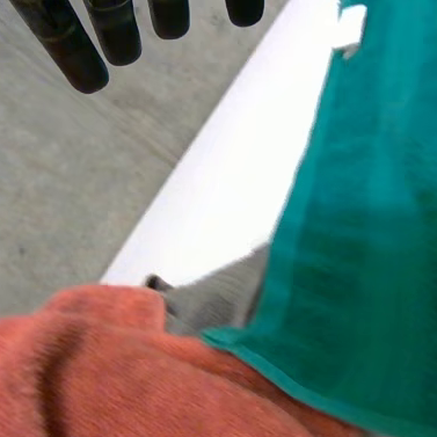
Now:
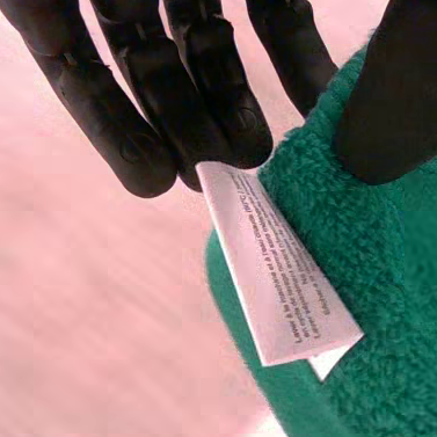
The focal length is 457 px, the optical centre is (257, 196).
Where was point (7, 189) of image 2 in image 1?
out of view
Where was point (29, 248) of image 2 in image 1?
out of view
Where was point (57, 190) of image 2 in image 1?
out of view
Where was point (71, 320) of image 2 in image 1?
out of view
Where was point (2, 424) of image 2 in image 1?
out of view
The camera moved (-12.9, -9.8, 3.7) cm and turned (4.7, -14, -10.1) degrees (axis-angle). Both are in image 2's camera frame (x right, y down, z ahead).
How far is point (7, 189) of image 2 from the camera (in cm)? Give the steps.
Match in image 1: out of view, so can't triangulate
Depth by eye ≈ 48.4 cm
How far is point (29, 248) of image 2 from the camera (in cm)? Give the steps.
Match in image 1: out of view, so can't triangulate
Depth by eye ≈ 49.1 cm
